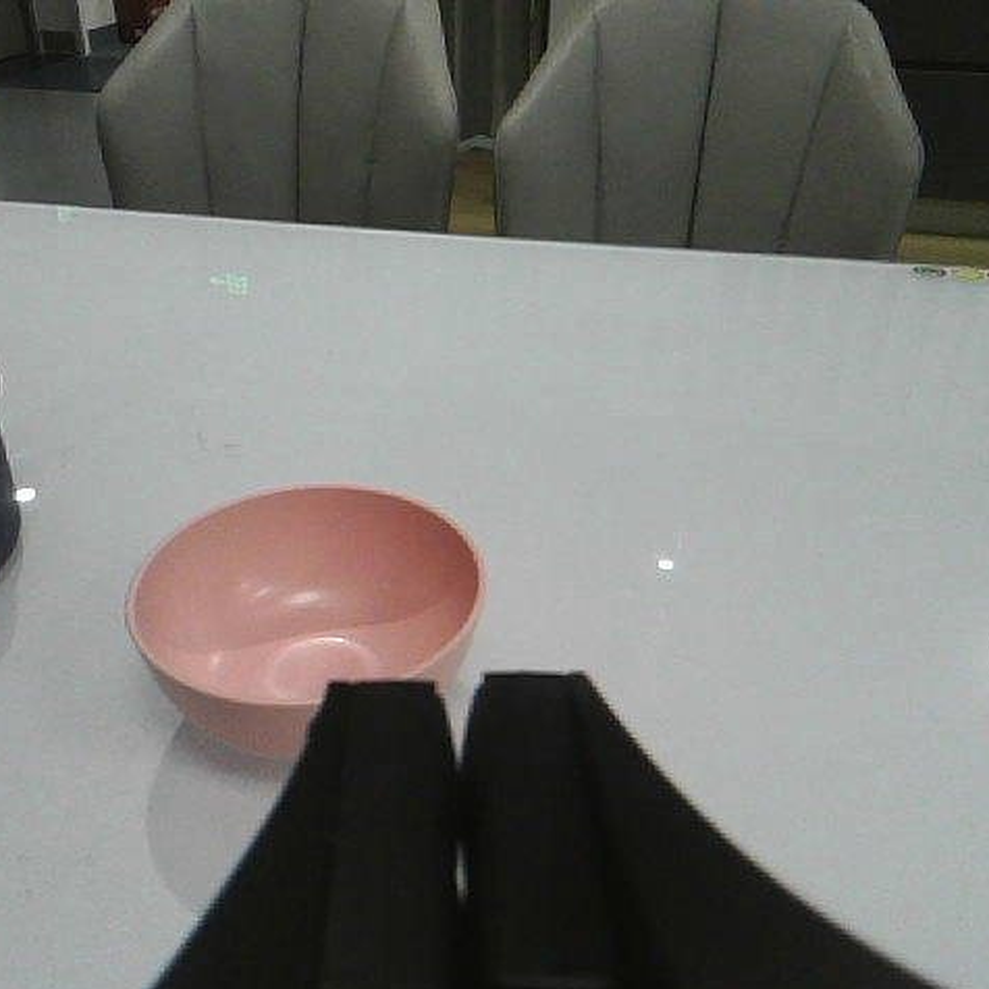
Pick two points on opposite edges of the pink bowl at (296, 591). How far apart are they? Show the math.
Actual size ≈ 13.2 cm
Edge pixels: (156, 675), (466, 539)
Size in pixels = √((466 − 156)² + (675 − 539)²) = 339 px
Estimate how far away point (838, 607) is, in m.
0.46
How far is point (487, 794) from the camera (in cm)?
9.8
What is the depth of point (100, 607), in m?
0.46
